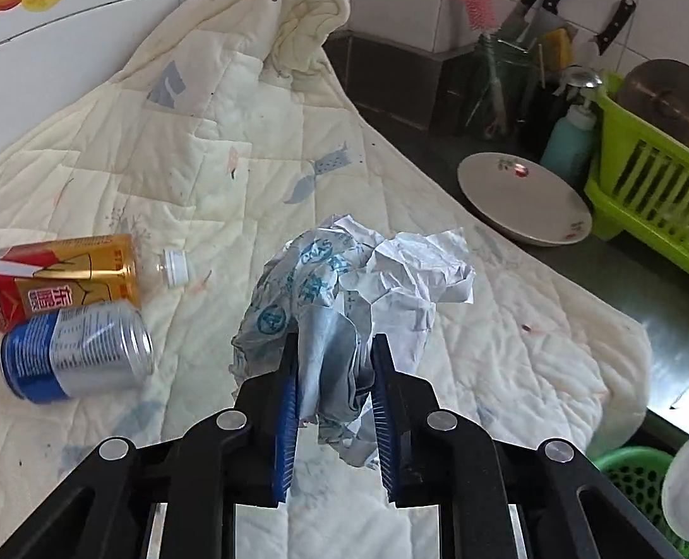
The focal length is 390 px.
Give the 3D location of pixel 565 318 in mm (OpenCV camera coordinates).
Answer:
(213, 42, 333)

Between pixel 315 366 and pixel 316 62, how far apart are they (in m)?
0.37

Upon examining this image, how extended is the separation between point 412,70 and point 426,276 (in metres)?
0.51

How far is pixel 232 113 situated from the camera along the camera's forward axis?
1.037 ft

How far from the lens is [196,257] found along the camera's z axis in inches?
13.38

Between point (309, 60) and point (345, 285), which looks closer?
point (345, 285)

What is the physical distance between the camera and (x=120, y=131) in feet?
0.99

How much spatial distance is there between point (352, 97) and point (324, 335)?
60.9 centimetres

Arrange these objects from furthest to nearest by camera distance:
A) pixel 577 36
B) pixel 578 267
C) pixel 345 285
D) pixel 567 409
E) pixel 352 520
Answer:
pixel 577 36 → pixel 578 267 → pixel 567 409 → pixel 352 520 → pixel 345 285

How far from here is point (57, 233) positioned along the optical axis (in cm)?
29.3

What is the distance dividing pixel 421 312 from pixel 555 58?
0.64 metres

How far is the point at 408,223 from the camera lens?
1.277 ft

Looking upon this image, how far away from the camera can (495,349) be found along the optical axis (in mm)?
307

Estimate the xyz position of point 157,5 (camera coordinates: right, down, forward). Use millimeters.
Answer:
(-198, -284, 300)

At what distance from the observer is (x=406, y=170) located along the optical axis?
412mm

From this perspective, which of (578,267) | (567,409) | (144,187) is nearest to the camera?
(567,409)

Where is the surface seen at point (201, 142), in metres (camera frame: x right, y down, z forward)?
(-0.125, -0.117, 0.308)

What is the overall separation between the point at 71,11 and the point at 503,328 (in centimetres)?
49.8

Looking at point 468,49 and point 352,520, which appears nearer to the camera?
point 352,520

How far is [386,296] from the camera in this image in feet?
0.42

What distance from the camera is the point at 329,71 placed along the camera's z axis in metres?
0.39

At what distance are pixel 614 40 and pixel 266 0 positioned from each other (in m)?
0.62

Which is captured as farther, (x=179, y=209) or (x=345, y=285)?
(x=179, y=209)
